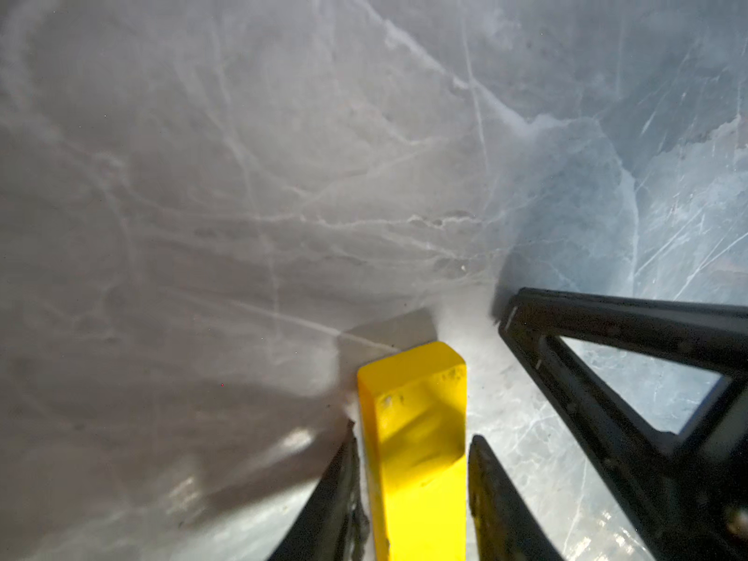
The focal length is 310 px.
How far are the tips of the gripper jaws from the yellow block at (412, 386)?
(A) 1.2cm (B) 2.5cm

B

